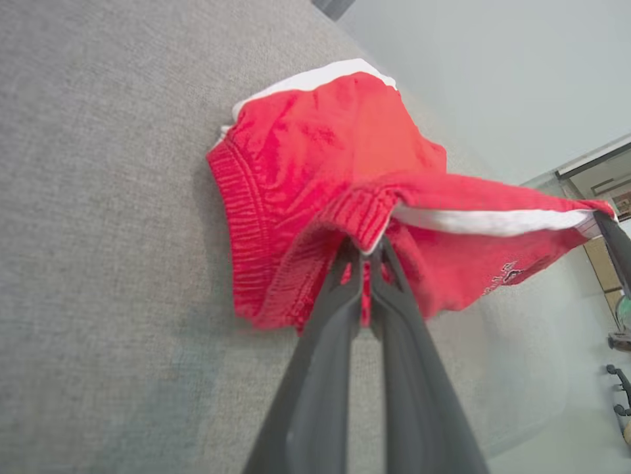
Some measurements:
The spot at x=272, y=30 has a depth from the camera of 26.9 cm.
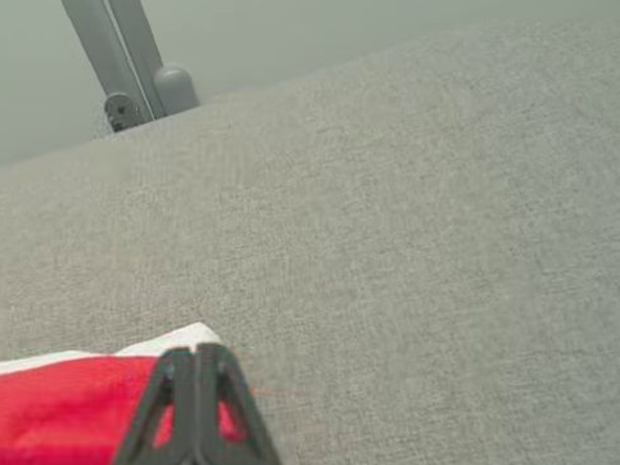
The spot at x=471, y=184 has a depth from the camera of 31.1 cm.
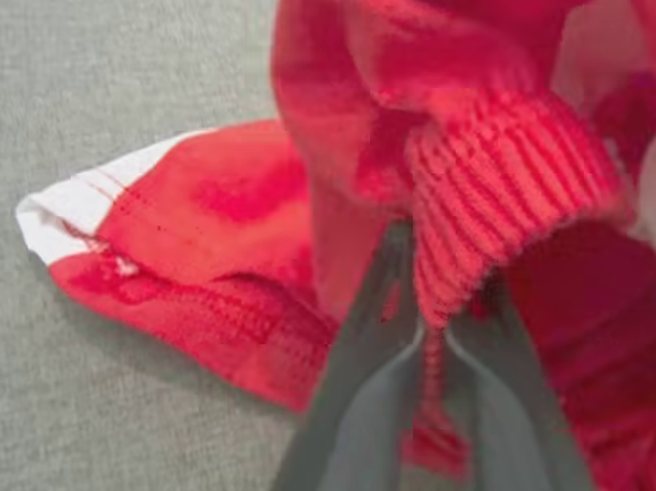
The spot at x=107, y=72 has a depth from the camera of 23.2 cm.
